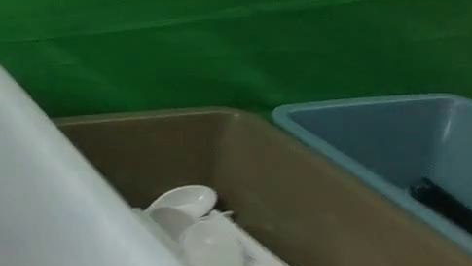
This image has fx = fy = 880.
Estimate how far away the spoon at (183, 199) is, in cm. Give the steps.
Physical size ≈ 4.7 cm
Opposite edges: (159, 196), (215, 204)
Size in pixels = √((215 - 159)² + (204 - 196)²) = 57 px
Depth = focal length · physical size / size in pixels = 880 · 4.7 / 57 = 72.6 cm
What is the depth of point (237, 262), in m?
0.644
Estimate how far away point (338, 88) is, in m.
0.801
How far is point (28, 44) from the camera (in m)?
0.676
